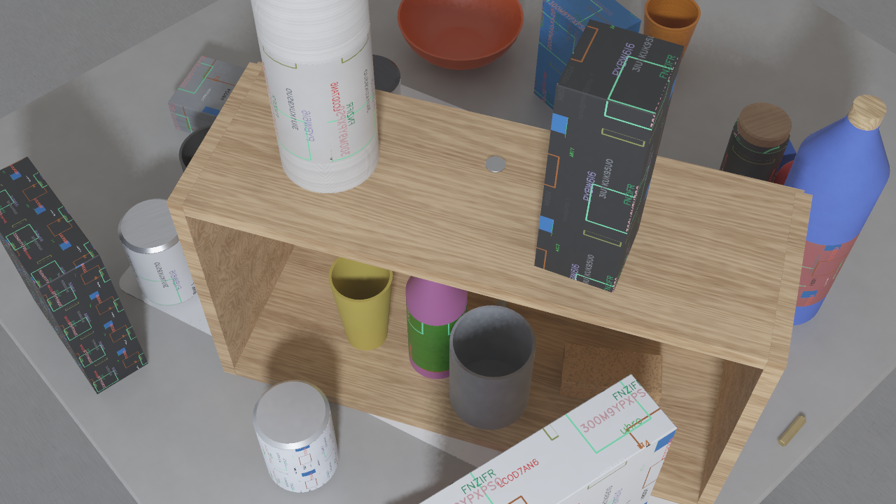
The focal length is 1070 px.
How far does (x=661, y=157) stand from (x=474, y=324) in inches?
10.44

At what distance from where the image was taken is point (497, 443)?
1107mm

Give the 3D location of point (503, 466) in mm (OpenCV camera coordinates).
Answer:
(41, 157, 784)

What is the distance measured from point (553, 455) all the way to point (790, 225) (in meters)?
0.302

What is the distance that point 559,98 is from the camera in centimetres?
72.4

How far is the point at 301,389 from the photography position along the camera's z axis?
1036 millimetres

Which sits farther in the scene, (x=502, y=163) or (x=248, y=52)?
(x=248, y=52)

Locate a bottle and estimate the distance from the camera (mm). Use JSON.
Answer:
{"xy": [432, 324], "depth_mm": 1059}

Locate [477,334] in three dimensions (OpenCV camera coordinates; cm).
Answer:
(3.1, 8.5, 111.3)

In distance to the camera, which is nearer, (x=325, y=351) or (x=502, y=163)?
(x=502, y=163)

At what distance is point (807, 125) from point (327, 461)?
2.505 feet

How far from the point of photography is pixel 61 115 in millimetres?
1390

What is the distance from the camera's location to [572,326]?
118.9cm

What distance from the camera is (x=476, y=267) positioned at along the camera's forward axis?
888 millimetres

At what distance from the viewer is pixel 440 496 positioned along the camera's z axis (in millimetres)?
771

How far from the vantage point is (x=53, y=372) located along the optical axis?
1.171 meters

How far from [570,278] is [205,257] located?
1.151 ft

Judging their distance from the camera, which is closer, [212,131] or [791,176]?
[212,131]
